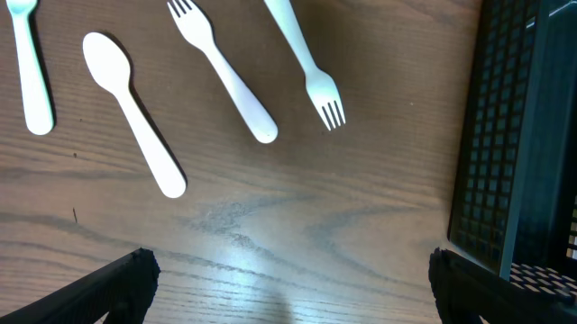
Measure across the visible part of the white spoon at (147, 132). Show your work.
Actual span ~ 16.7 cm
Edges: (90, 33), (182, 193)
Span in the image = sqrt((182 - 90)**2 + (193 - 33)**2) = 185 px
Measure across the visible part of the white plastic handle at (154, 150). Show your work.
Actual span ~ 10.7 cm
Edges: (123, 92), (179, 195)
Span in the image = sqrt((179 - 123)**2 + (195 - 92)**2) = 117 px
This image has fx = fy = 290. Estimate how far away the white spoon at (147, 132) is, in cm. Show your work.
Distance = focal length * actual span / span in the image = 290 * 16.7 / 185 = 26.2 cm
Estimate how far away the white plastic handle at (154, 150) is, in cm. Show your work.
Distance = focal length * actual span / span in the image = 290 * 10.7 / 117 = 26.5 cm
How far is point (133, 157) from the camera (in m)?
0.266
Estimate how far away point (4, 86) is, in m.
0.260
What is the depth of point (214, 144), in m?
0.270
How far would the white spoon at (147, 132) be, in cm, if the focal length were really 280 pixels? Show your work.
Distance = focal length * actual span / span in the image = 280 * 16.7 / 185 = 25.3 cm
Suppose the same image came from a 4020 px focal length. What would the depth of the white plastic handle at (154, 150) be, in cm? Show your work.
Distance = focal length * actual span / span in the image = 4020 * 10.7 / 117 = 367.6 cm
